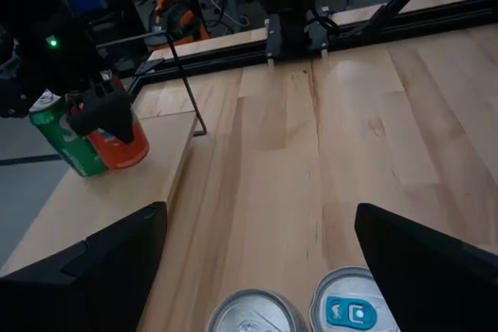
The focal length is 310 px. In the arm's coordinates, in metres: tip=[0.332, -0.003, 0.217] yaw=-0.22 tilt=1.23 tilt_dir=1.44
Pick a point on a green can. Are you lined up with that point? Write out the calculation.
Green can: pixel (66, 144)
Going straight down, the gripper lands: below the image
Offset right in the image ≈ -0.262 m
Offset up in the image ≈ 0.247 m
Image right, in the arm's axes = (cos(yaw), sin(yaw)) = (cos(-0.22), sin(-0.22)) = (0.976, -0.218)
Image up, in the arm's axes = (-sin(yaw), cos(yaw)) = (0.218, 0.976)
Move = offset right * image right + offset up * image up = -0.262 * (0.976, -0.218) + 0.247 * (0.218, 0.976) = (-0.202, 0.298) m
New position = tip + move = (0.332, -0.003) + (-0.202, 0.298) = (0.130, 0.295) m
Distance to move = sqrt((-0.202)^2 + 0.298^2) = 0.360 m
Lined up (within 0.02 m)? 0.360 >= 0.02, so no
